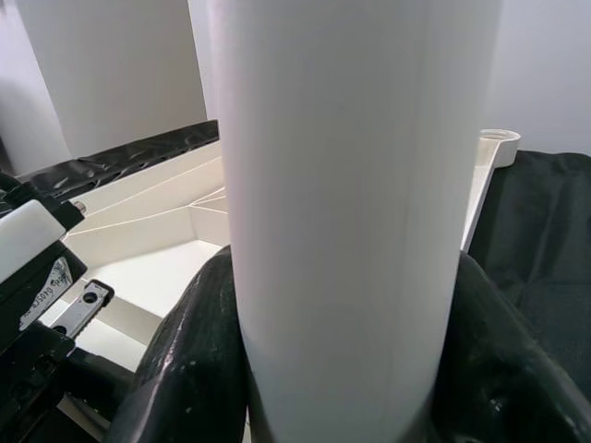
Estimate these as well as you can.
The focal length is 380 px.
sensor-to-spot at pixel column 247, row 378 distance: 63mm
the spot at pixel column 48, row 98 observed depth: 802mm
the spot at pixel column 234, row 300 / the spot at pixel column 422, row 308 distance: 31mm
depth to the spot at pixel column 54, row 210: 105mm
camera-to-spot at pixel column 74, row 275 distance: 111mm
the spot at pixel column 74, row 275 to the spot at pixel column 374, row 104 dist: 104mm
